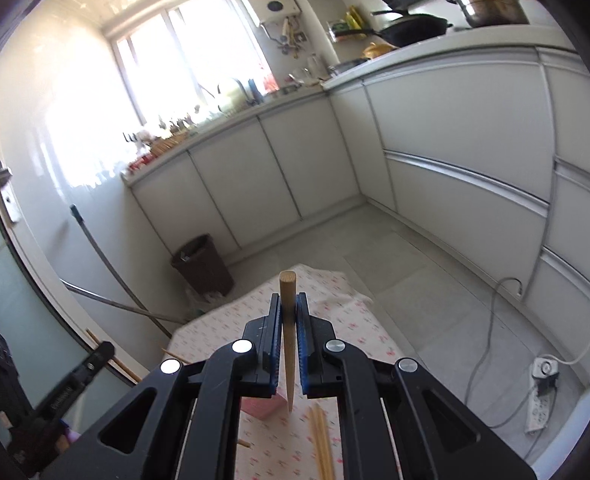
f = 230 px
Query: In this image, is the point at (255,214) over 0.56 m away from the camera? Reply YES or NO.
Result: YES
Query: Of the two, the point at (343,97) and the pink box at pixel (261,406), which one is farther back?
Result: point at (343,97)
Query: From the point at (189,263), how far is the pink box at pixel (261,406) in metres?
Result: 0.838
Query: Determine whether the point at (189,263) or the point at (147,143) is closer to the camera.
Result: point at (189,263)
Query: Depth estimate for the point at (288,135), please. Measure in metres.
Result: 1.149
